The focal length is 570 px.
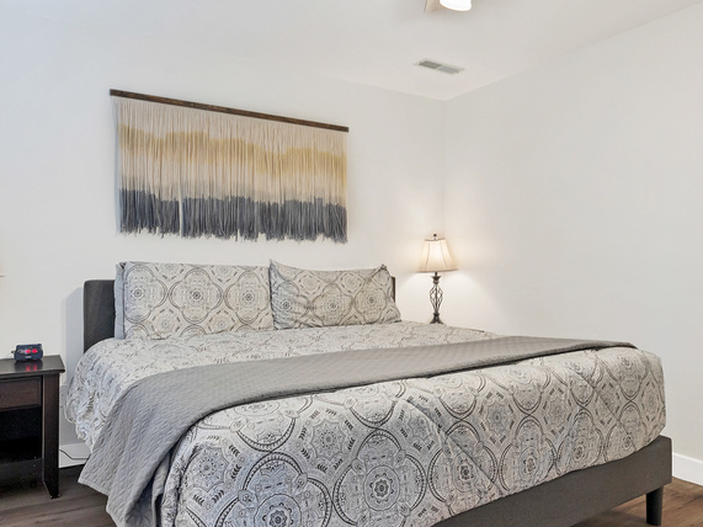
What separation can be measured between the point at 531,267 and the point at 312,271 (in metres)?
1.46

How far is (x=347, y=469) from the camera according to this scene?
1.36 metres

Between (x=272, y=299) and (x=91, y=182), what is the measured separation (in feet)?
3.85

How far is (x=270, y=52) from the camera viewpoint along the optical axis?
141 inches

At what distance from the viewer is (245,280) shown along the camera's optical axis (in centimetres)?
325

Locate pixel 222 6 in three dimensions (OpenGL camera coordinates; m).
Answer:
(-0.64, 1.29, -2.97)

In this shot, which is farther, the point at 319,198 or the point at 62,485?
the point at 319,198

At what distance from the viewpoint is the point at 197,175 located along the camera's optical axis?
3499 millimetres

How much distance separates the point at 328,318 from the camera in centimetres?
329

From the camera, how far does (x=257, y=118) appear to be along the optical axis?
3.70 metres

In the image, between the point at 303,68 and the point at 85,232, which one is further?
the point at 303,68

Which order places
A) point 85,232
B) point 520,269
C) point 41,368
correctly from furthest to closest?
point 520,269, point 85,232, point 41,368

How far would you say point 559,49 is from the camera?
3.40 m

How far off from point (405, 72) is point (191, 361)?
2566 mm

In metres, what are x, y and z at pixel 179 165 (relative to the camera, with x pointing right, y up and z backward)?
(-1.00, 0.57, -3.44)

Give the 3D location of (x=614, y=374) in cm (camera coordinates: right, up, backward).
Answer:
(96, -41, -199)

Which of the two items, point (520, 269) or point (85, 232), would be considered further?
point (520, 269)

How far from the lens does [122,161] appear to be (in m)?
3.27

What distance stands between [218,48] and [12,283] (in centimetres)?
176

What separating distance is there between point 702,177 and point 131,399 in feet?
9.02

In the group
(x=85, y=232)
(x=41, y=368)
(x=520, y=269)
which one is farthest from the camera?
(x=520, y=269)

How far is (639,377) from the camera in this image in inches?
81.6

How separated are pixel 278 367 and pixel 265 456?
0.68 metres
